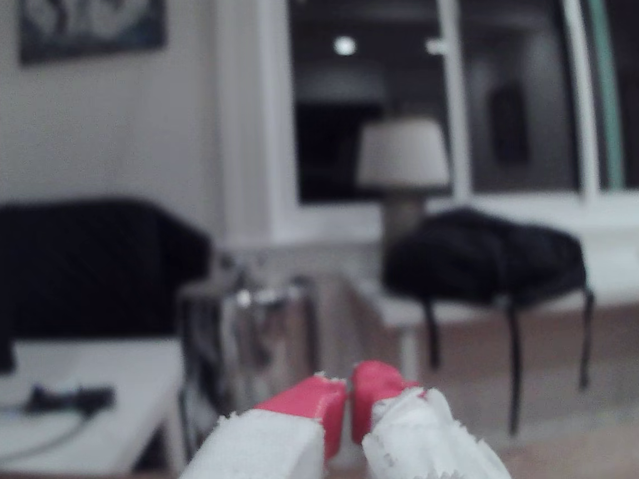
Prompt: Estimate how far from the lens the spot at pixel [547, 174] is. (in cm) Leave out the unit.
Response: 82

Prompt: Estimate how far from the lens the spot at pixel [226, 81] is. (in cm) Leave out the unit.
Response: 76

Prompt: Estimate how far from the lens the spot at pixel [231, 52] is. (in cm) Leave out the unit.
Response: 76

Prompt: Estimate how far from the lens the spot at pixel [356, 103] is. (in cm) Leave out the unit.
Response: 79

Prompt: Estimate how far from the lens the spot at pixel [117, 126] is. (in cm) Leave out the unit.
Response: 76

